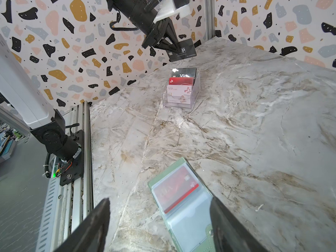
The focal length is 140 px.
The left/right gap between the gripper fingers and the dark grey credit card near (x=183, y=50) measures 2.8 in right.
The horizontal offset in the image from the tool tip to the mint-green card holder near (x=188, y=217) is 2.1 in right.
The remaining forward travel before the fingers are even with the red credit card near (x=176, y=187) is 5.8 in.
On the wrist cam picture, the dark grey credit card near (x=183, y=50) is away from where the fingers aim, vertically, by 3.2 in up.
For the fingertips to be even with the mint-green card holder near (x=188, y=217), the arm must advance 3.8 in.
